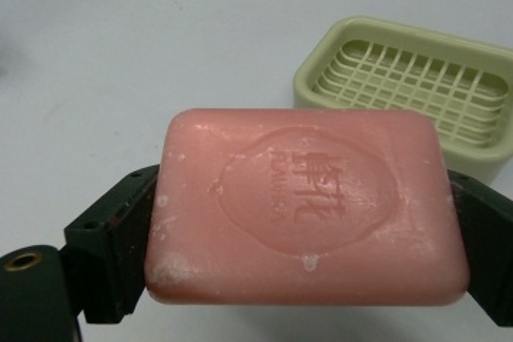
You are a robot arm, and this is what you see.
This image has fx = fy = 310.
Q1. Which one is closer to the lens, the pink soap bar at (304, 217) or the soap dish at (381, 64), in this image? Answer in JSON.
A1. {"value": "pink soap bar"}

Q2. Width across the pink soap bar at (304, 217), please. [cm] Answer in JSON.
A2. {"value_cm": 5}

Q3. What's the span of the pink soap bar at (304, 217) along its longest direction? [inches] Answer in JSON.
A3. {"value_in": 3}

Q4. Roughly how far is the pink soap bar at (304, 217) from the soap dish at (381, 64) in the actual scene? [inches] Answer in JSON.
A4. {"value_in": 7}

